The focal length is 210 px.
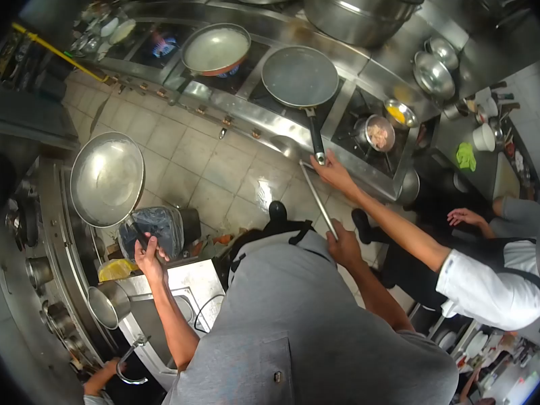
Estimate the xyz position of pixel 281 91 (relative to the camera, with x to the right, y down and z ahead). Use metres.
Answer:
(0.040, -0.400, 0.672)

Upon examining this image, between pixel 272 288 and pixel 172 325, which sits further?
pixel 172 325

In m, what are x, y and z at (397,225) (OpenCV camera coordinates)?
(0.304, 0.055, 0.428)

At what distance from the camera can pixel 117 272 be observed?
0.94 metres

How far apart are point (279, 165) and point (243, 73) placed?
820mm

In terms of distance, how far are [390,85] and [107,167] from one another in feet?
3.88

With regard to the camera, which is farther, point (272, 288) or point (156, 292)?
point (156, 292)

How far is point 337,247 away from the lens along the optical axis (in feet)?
1.67

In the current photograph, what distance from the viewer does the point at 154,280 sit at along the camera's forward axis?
41.4 cm

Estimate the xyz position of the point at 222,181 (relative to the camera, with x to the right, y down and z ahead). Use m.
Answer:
(-0.348, -0.153, 1.480)

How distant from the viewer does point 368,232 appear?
4.564ft

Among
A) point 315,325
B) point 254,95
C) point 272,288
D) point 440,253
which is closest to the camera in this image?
point 315,325

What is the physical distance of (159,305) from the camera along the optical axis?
406mm

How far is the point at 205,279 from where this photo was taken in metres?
0.65

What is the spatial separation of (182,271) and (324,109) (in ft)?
2.60

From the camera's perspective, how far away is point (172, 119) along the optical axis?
5.012 ft

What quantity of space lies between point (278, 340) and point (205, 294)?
1.739ft

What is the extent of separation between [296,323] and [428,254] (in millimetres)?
372

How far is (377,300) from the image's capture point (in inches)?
15.50

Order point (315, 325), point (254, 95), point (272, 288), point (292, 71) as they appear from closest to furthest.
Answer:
point (315, 325) < point (272, 288) < point (292, 71) < point (254, 95)

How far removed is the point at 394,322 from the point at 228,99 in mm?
890

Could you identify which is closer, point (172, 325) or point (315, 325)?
point (315, 325)

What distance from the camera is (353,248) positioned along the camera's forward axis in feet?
1.62
